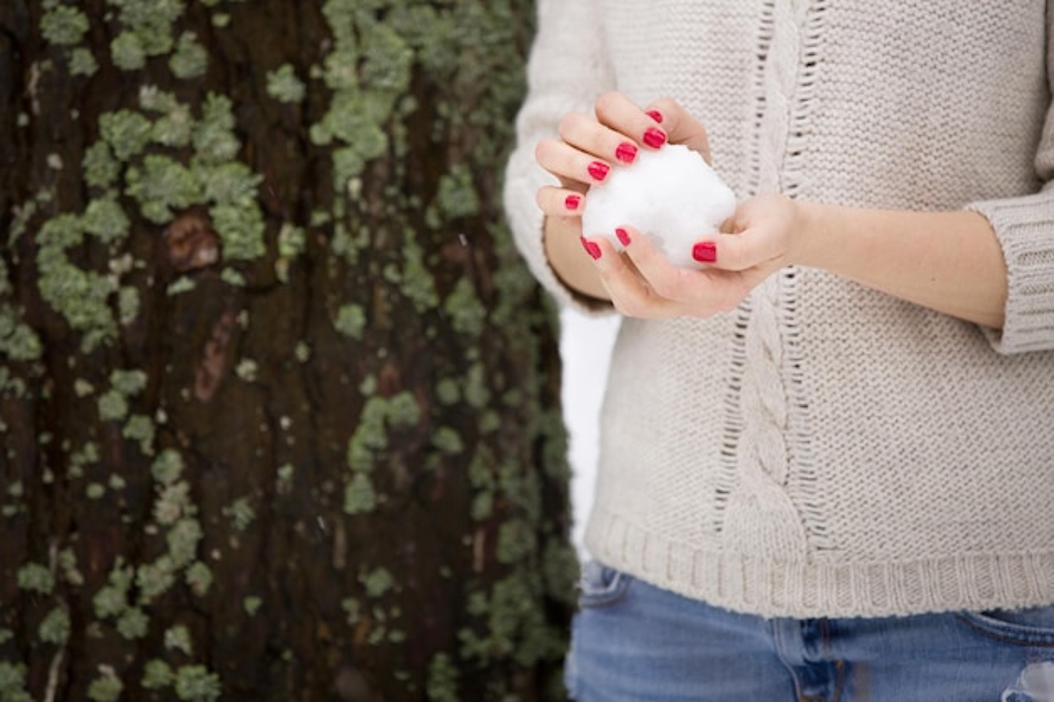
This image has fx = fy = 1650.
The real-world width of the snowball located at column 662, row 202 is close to 8.5 centimetres.
